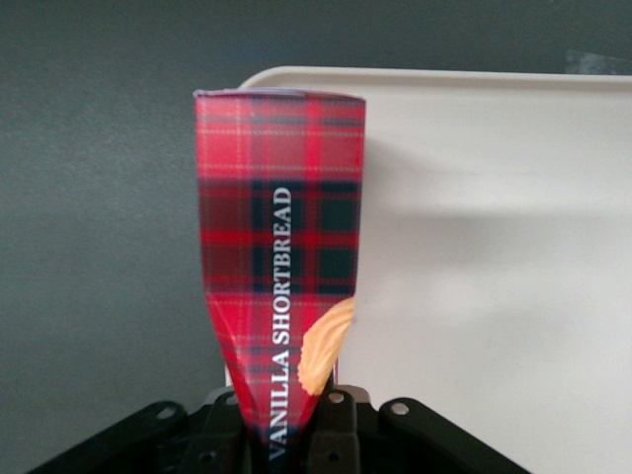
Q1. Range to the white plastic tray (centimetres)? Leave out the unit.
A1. 21

